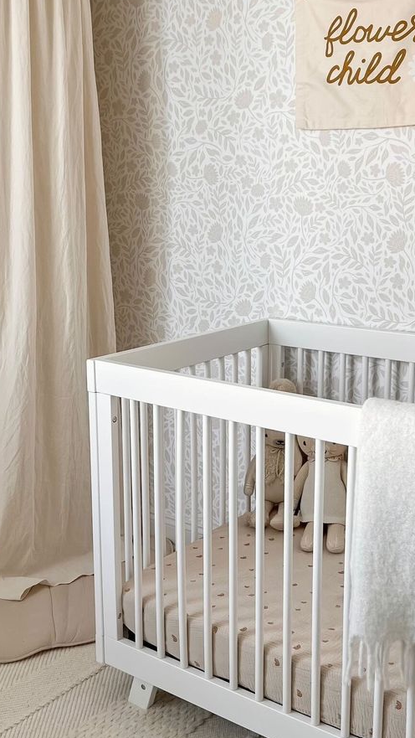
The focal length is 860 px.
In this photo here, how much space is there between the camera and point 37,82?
2.27 m

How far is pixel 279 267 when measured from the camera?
234cm

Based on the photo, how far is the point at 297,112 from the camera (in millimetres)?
2199

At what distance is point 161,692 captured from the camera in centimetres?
195

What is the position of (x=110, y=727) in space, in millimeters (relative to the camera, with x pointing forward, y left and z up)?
(1820, 203, -747)

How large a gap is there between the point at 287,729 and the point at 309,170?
52.7 inches

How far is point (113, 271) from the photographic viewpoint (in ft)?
9.05

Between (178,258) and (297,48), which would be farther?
(178,258)

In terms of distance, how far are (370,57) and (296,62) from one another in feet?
0.71

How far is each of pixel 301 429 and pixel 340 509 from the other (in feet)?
2.19

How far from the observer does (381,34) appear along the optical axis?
2005 millimetres

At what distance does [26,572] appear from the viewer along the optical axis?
94.7 inches

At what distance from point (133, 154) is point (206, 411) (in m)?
1.25

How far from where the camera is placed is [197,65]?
2.40m

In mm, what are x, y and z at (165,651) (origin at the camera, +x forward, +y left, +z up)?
(1826, 89, -592)

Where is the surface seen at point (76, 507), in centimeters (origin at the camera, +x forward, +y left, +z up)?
(249, 38, -40)

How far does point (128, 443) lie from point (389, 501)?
0.82 meters

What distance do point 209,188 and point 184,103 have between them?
262mm

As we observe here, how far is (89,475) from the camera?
2483 mm
